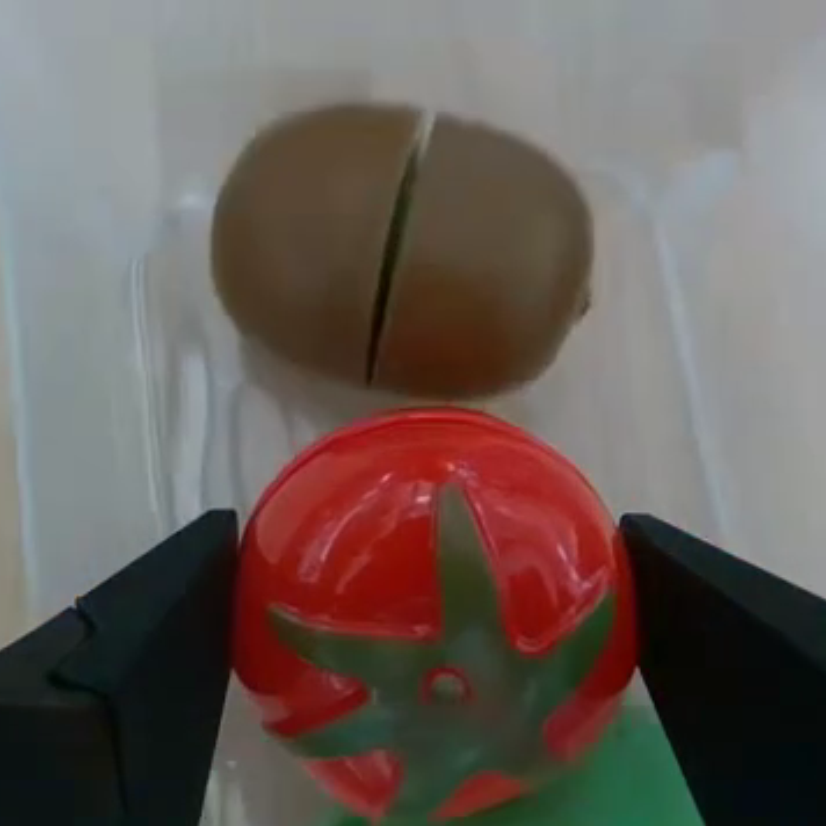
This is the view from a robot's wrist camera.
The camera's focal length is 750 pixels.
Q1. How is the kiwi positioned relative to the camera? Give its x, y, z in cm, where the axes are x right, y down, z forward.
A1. [0.4, -3.0, 11.6]

